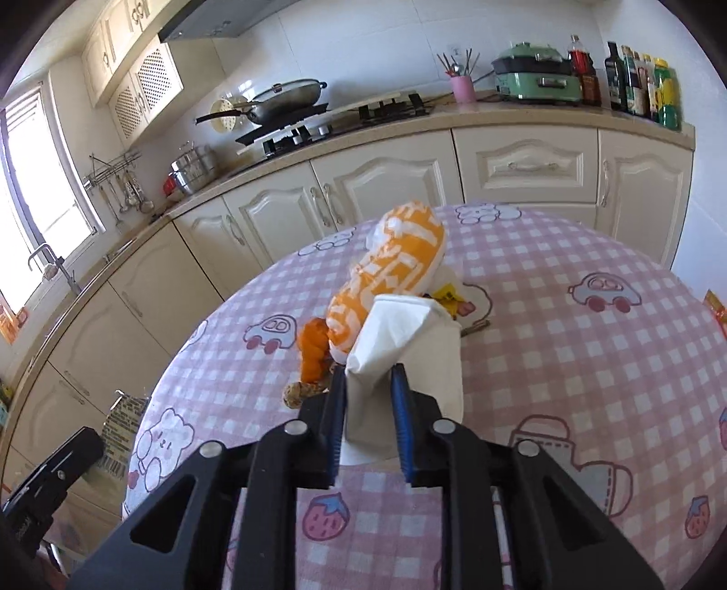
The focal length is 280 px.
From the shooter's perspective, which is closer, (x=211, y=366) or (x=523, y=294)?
(x=523, y=294)

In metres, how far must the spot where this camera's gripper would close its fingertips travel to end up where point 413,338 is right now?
0.03

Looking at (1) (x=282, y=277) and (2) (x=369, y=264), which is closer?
(2) (x=369, y=264)

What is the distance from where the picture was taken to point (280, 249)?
100.1 centimetres

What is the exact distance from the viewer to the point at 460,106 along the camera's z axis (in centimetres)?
67.3

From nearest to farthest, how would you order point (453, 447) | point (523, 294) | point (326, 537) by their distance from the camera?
point (453, 447)
point (326, 537)
point (523, 294)

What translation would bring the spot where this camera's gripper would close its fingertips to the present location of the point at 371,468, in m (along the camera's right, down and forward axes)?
(0.001, 0.055, 0.008)

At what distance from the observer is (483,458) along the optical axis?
0.06 meters

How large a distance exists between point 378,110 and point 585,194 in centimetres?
72.7

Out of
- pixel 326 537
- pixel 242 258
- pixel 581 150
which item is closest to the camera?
pixel 326 537

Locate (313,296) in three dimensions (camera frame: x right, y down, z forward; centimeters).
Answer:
(-5.3, -0.7, 27.6)

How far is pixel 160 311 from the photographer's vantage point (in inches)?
39.22

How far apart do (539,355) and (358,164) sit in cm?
69.3

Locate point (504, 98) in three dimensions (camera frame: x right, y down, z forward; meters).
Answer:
(0.464, -0.690, 0.668)

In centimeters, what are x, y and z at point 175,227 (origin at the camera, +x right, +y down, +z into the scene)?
(-89.7, -35.8, 105.3)

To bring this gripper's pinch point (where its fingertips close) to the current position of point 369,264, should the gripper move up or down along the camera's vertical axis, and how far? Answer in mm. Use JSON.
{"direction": "up", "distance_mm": 61}

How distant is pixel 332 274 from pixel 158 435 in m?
0.25

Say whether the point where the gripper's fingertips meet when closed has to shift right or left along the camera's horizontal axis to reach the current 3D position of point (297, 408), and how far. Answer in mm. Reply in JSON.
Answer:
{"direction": "left", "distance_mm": 47}

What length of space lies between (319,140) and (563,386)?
32.73 inches

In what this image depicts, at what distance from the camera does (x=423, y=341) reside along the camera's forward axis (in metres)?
0.12

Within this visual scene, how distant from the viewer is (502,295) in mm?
202

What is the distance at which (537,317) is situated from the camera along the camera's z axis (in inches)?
6.89

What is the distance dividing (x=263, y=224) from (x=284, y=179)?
0.22 m

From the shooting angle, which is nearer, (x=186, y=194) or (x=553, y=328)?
(x=553, y=328)

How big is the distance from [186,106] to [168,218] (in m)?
0.76

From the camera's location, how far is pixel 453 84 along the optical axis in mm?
759

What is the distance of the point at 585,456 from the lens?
0.319 feet
